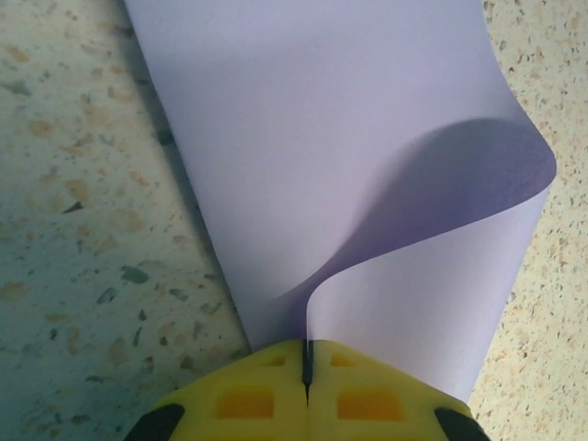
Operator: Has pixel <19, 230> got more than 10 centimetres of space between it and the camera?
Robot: no
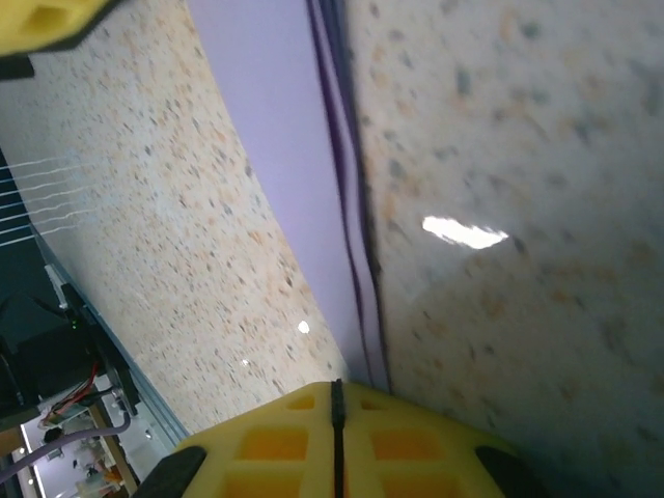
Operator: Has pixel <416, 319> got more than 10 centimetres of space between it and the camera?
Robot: no
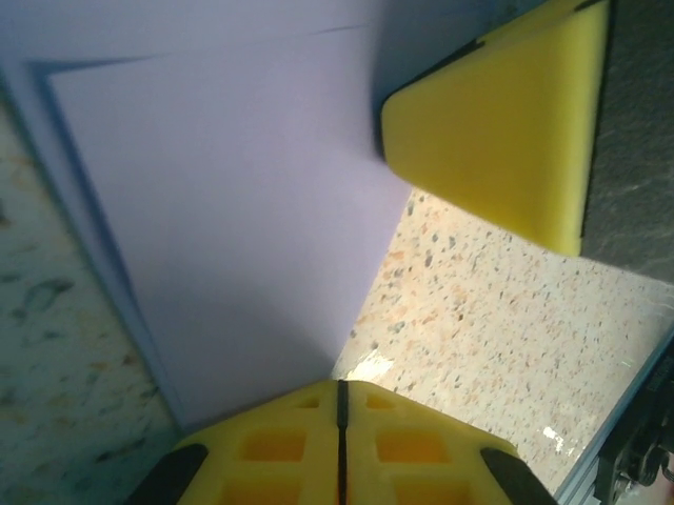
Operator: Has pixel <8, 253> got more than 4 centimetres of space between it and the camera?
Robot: yes
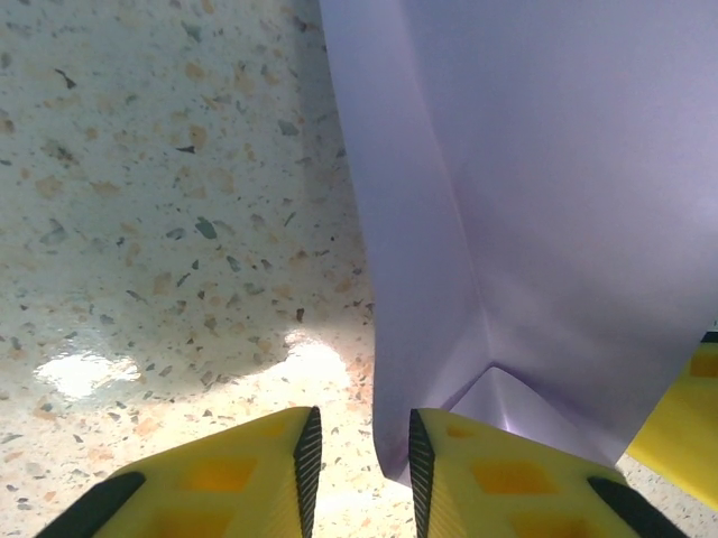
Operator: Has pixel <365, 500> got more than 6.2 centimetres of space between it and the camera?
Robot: yes
